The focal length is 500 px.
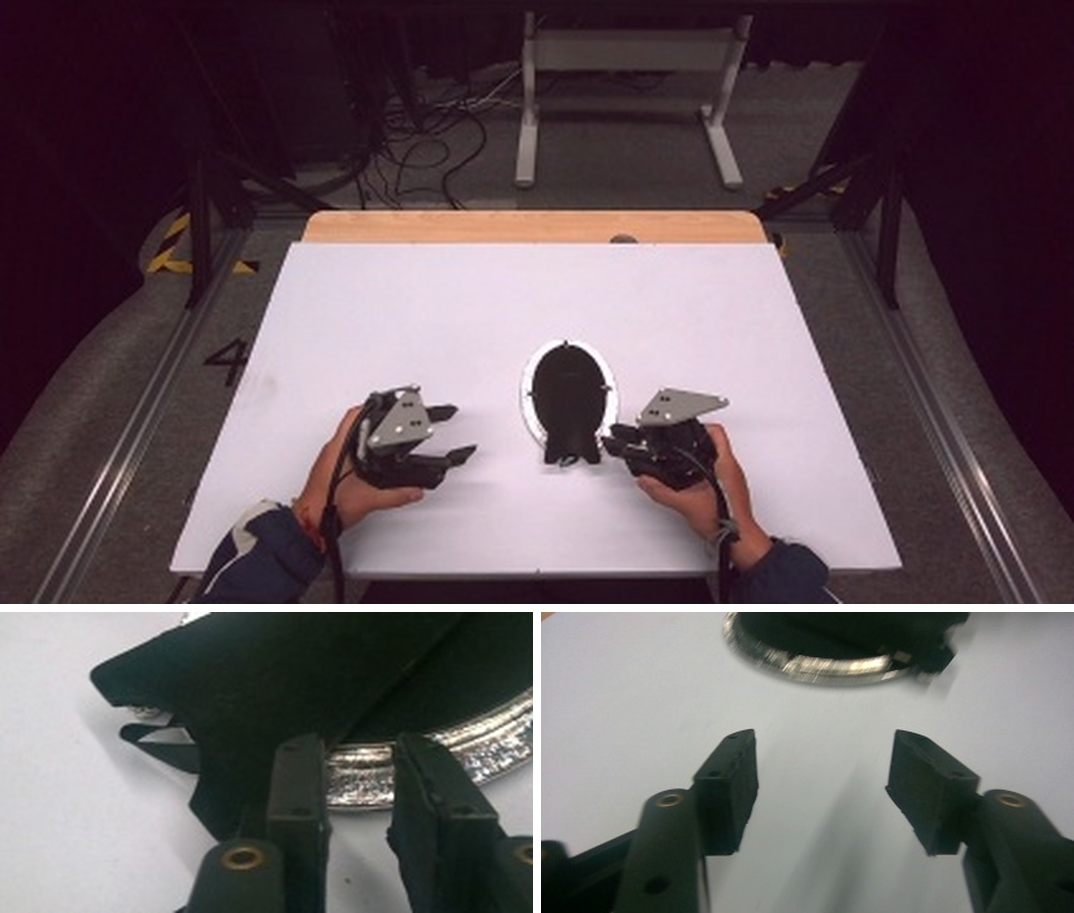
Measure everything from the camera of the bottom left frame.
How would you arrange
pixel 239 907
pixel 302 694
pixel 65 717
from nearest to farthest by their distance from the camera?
1. pixel 239 907
2. pixel 302 694
3. pixel 65 717

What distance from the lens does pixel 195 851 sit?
130mm

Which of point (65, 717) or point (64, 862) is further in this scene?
point (65, 717)

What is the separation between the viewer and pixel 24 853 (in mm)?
136

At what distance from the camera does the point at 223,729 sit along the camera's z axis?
0.11 m

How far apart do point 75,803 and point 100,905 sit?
1.20 inches

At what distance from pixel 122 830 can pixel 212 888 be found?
0.08 metres

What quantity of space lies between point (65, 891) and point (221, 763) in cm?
5.6

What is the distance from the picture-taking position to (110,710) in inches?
6.16

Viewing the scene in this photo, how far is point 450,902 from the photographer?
7.1cm

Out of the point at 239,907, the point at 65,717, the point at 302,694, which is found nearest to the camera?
the point at 239,907

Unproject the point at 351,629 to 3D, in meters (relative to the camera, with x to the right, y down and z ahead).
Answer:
(0.024, -0.038, 0.140)

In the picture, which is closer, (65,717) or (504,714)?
(504,714)

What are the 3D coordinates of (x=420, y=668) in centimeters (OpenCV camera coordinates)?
(4.1, -2.5, 12.8)

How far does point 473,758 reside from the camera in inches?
4.64

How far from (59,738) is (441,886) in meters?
0.12

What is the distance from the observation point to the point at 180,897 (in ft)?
0.41

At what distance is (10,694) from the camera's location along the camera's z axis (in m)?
0.17

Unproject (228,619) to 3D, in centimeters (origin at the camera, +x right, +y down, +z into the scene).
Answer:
(-1.1, -4.1, 14.6)

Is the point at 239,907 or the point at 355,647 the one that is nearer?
the point at 239,907

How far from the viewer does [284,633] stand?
0.14 meters
